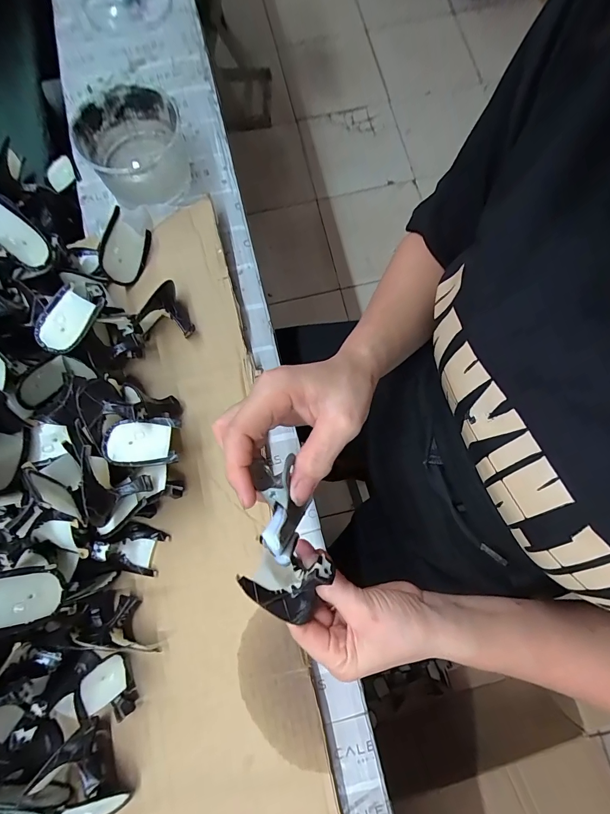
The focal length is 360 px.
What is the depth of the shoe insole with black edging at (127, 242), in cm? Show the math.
Edges: (134, 211), (115, 285)
True span ≈ 8.3 cm
Apparent span = √((134 − 115)² + (285 − 211)²) = 76 px
Distance = focal length × true span ÷ apparent span = 360 × 8.3 ÷ 76 = 39.3 cm
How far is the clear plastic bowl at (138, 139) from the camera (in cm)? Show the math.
Edges: (132, 85), (132, 208)
True span ≈ 13.8 cm
Apparent span = 208 − 85 = 123 px
Distance = focal length × true span ÷ apparent span = 360 × 13.8 ÷ 123 = 40.4 cm
